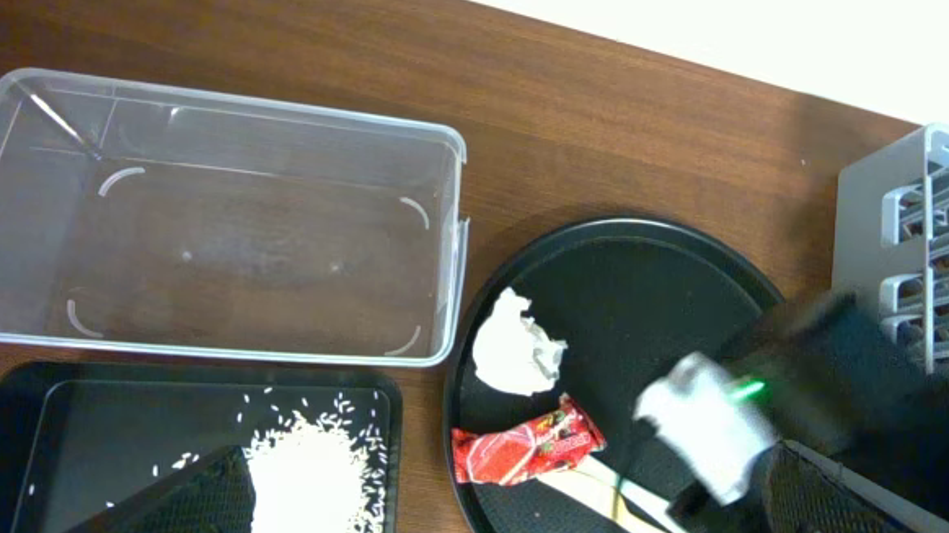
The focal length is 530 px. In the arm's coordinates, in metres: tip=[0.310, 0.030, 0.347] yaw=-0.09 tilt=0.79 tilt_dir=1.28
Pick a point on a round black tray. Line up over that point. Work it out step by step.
Round black tray: at (640, 289)
Going straight down, the gripper lands at: (428, 457)
Offset right in the image ≈ 0.194 m
Offset up in the image ≈ 0.156 m
Image right, in the arm's axes = (cos(yaw), sin(yaw)) = (cos(-0.09), sin(-0.09)) = (0.996, -0.090)
Image up, in the arm's axes = (-sin(yaw), cos(yaw)) = (0.090, 0.996)
Move = offset right × image right + offset up × image up = 0.194 × (0.996, -0.090) + 0.156 × (0.090, 0.996) = (0.207, 0.138) m
Target = tip + move = (0.310, 0.030) + (0.207, 0.138) = (0.517, 0.168) m
Length of the move = √(0.207² + 0.138²) = 0.249 m
Lined up already (within 0.02 m)? 0.249 ≥ 0.02, so no
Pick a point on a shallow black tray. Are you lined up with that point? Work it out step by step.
Shallow black tray: at (93, 422)
Going straight down, the gripper lands at: (428, 457)
Offset right in the image ≈ -0.247 m
Offset up in the image ≈ 0.022 m
Image right, in the arm's axes = (cos(yaw), sin(yaw)) = (cos(-0.09), sin(-0.09)) = (0.996, -0.090)
Image up, in the arm's axes = (-sin(yaw), cos(yaw)) = (0.090, 0.996)
Move = offset right × image right + offset up × image up = -0.247 × (0.996, -0.090) + 0.022 × (0.090, 0.996) = (-0.244, 0.044) m
Target = tip + move = (0.310, 0.030) + (-0.244, 0.044) = (0.066, 0.074) m
Length of the move = √((-0.244)² + 0.044²) = 0.248 m
Lined up (within 0.02 m)? 0.248 ≥ 0.02, so no
